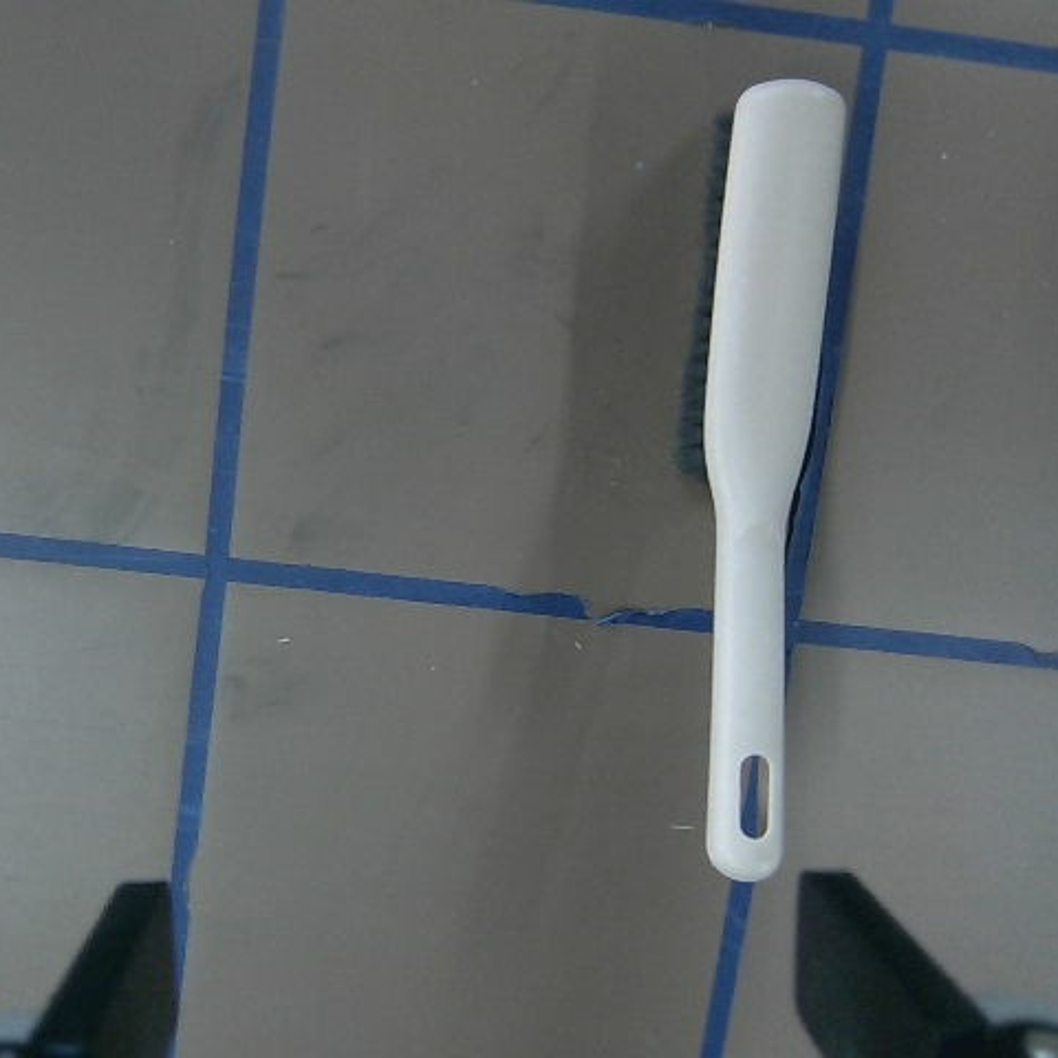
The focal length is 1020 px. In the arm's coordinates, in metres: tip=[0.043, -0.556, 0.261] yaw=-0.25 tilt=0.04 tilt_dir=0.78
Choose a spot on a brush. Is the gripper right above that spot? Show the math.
Brush: at (759, 347)
Where the gripper would land: (421, 633)
Gap right in the picture ≈ 0.119 m
Gap up in the picture ≈ 0.110 m
Picture right, in the arm's axes = (cos(yaw), sin(yaw)) = (cos(-0.25), sin(-0.25)) = (0.969, -0.247)
Picture up, in the arm's axes = (-sin(yaw), cos(yaw)) = (0.247, 0.969)
Move = gap right × picture right + gap up × picture up = 0.119 × (0.969, -0.247) + 0.110 × (0.247, 0.969) = (0.142, 0.077) m
Target = tip + move = (0.043, -0.556) + (0.142, 0.077) = (0.185, -0.479) m
Length of the move = √(0.142² + 0.077²) = 0.162 m
Lined up (within 0.02 m)? 0.162 ≥ 0.02, so no
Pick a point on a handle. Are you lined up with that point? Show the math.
Handle: at (748, 596)
Where the gripper would land: (421, 633)
Gap right in the picture ≈ 0.113 m
Gap up in the picture ≈ 0.022 m
Picture right, in the arm's axes = (cos(yaw), sin(yaw)) = (cos(-0.25), sin(-0.25)) = (0.969, -0.247)
Picture up, in the arm's axes = (-sin(yaw), cos(yaw)) = (0.247, 0.969)
Move = gap right × picture right + gap up × picture up = 0.113 × (0.969, -0.247) + 0.022 × (0.247, 0.969) = (0.115, -0.007) m
Target = tip + move = (0.043, -0.556) + (0.115, -0.007) = (0.158, -0.563) m
Length of the move = √(0.115² + (-0.007)²) = 0.115 m
Lined up (within 0.02 m)? 0.115 ≥ 0.02, so no
